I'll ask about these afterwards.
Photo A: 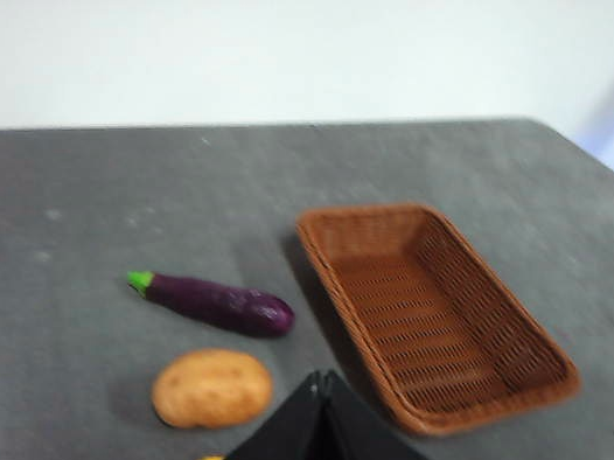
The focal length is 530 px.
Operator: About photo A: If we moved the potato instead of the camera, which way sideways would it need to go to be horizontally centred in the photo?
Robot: right
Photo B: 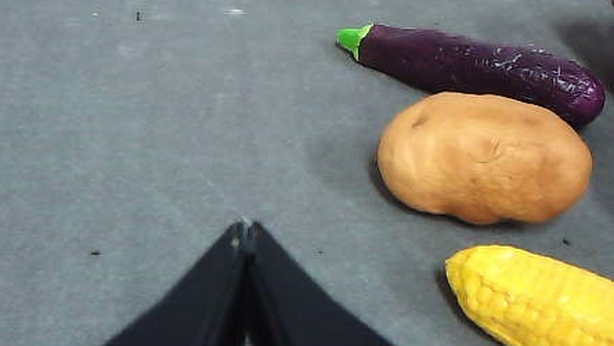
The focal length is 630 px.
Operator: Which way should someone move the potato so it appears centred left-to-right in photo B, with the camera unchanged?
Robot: left
